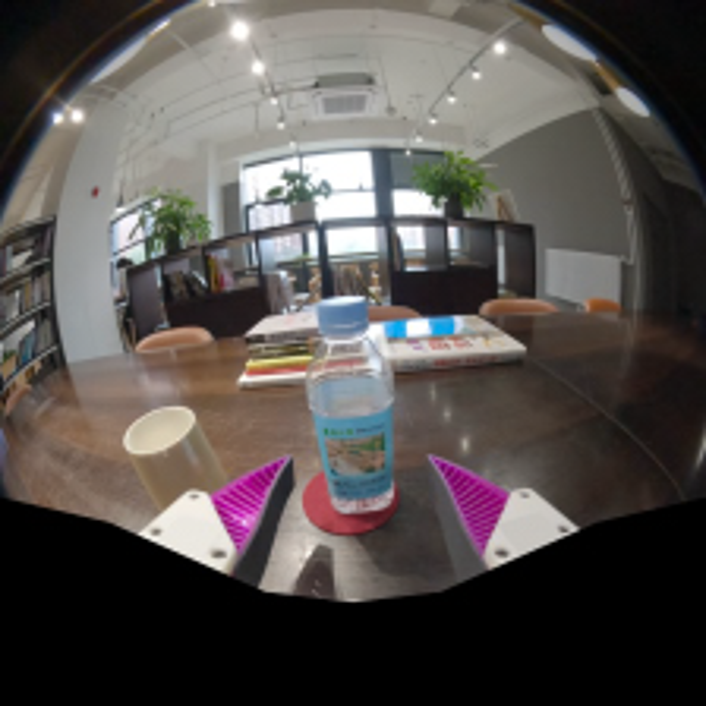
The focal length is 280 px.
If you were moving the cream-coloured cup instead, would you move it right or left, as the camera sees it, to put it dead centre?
Right.
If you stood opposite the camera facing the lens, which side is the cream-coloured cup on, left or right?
Right.
